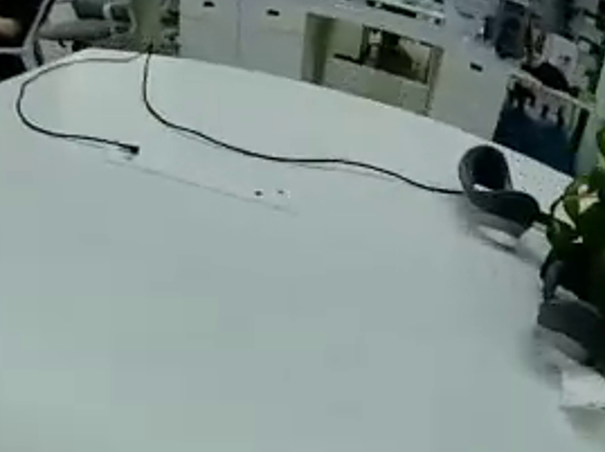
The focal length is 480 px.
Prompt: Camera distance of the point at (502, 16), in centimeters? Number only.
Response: 253

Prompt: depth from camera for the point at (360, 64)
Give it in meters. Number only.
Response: 3.63

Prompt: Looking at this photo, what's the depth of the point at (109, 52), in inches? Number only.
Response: 46

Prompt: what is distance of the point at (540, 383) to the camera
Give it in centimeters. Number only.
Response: 45

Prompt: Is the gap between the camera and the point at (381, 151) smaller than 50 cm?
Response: no

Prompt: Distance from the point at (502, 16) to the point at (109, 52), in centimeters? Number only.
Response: 238

